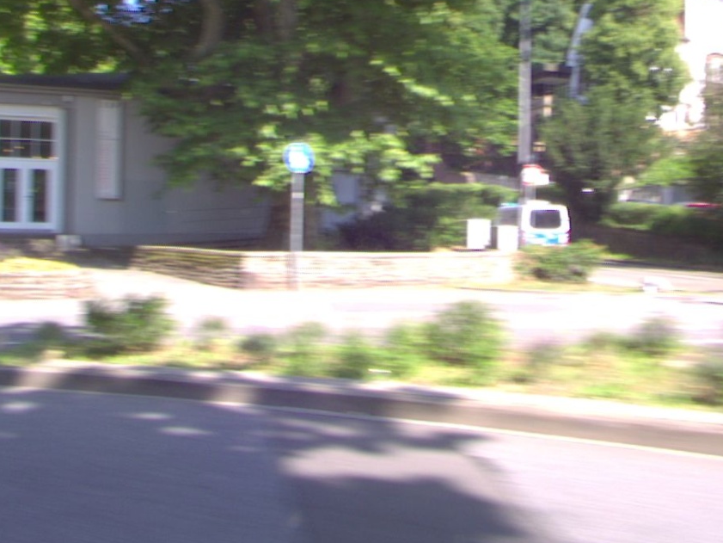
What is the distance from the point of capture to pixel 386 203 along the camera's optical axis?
91.3ft

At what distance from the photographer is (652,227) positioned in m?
36.4

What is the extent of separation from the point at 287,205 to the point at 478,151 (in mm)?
55746

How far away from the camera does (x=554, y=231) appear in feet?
107

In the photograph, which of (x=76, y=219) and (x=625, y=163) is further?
(x=625, y=163)

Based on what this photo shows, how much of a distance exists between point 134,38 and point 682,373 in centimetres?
2461

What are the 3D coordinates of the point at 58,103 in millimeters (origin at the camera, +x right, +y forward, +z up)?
(-9678, 27488, 5195)

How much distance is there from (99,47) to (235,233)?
7.24 m

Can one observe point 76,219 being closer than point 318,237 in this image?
No

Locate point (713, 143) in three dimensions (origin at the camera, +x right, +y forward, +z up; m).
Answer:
(12.35, 28.54, 4.28)

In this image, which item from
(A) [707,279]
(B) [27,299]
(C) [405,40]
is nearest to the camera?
(B) [27,299]

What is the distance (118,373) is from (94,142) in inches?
854

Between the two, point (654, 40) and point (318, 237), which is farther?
point (654, 40)

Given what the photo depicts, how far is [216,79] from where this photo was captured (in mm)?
21880

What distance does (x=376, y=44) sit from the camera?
27.1 meters

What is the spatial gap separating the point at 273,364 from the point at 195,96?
65.4ft

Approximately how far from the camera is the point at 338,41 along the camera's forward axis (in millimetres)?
21373

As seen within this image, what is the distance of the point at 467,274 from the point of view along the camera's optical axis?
19.7 meters

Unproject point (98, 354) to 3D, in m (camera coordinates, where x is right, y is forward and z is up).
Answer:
(-2.66, 8.87, -0.81)

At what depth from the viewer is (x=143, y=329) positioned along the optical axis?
8.66 m

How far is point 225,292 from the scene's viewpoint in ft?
56.4

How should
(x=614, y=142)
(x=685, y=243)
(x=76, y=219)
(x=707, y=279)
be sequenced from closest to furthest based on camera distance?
(x=707, y=279), (x=76, y=219), (x=685, y=243), (x=614, y=142)

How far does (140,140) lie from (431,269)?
1343 centimetres
